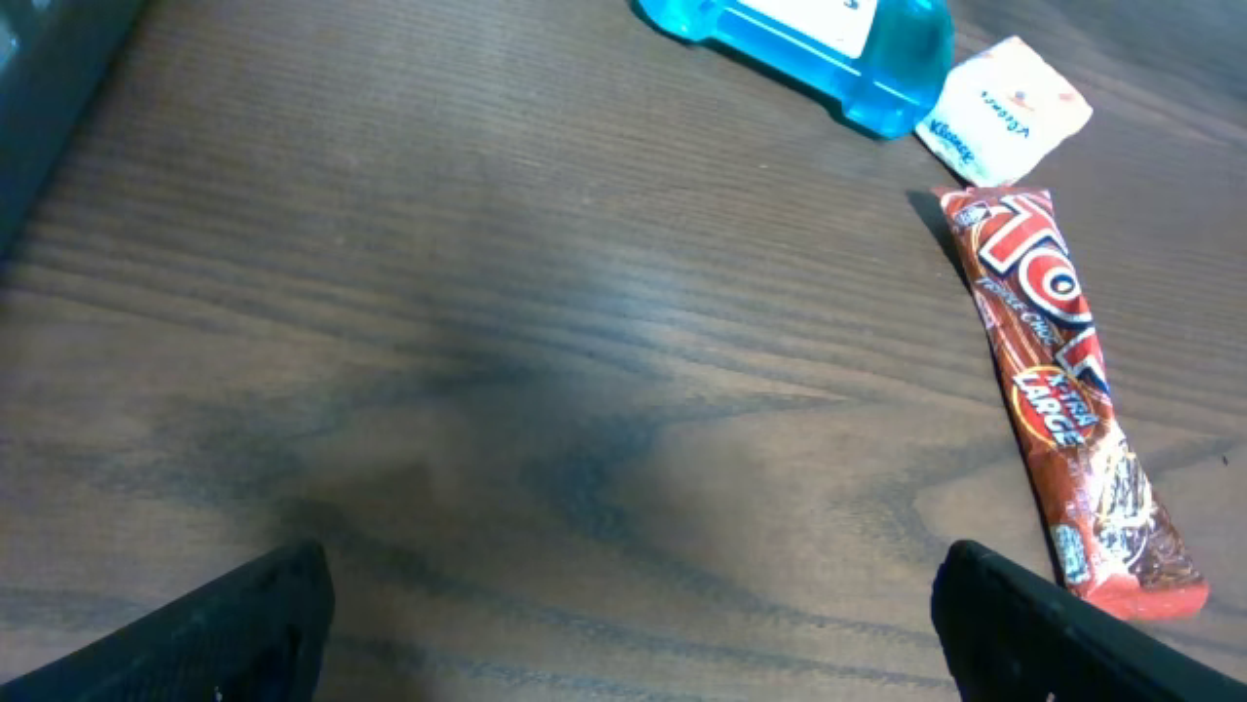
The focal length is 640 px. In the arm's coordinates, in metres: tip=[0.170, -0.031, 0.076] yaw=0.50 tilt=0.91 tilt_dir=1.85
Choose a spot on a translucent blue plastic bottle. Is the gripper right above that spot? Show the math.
Translucent blue plastic bottle: pixel (860, 47)
Going straight down, the gripper lands at: (535, 601)
Gap right in the image ~ 0.113 m
Gap up in the image ~ 0.209 m
Image right, in the arm's axes = (cos(yaw), sin(yaw)) = (cos(0.50), sin(0.50)) = (0.878, 0.479)
Image up, in the arm's axes = (-sin(yaw), cos(yaw)) = (-0.479, 0.878)
Move = gap right * image right + gap up * image up = 0.113 * (0.878, 0.479) + 0.209 * (-0.479, 0.878) = (-0.001, 0.238) m
Target = tip + move = (0.170, -0.031) + (-0.001, 0.238) = (0.169, 0.207) m
Distance to move = sqrt((-0.001)**2 + 0.238**2) = 0.238 m
Lined up (within 0.02 m)? 0.238 >= 0.02, so no
